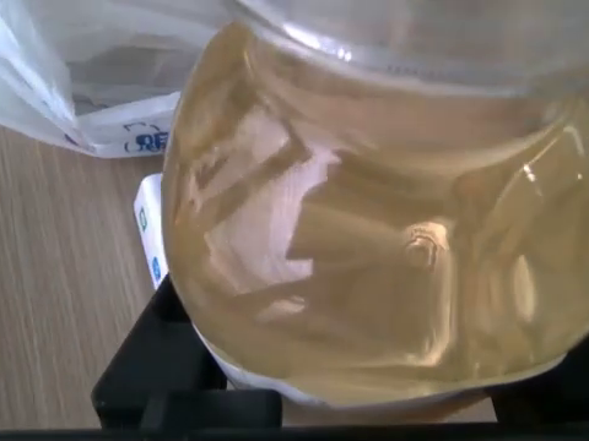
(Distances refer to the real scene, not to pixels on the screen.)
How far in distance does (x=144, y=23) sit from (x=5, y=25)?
14.4 centimetres

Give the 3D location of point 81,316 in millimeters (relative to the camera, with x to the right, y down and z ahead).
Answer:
(-164, 75, 315)

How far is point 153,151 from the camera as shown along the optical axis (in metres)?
0.39

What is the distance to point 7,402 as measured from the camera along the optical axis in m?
0.28

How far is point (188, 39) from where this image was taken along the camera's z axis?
1.448 ft

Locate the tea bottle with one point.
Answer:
[394, 221]

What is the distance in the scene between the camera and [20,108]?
1.062 ft

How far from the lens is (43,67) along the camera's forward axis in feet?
1.00

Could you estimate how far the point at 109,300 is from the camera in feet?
1.08

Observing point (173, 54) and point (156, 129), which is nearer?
point (156, 129)

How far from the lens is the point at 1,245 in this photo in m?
0.31

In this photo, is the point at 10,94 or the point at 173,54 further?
the point at 173,54

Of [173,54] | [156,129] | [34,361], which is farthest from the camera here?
[173,54]

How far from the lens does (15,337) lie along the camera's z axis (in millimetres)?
293

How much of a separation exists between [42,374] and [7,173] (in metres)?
0.17

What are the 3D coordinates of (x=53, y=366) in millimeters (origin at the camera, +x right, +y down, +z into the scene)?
(-174, 106, 294)

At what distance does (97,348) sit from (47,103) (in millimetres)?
193

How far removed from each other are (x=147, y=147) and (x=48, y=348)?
18.5cm
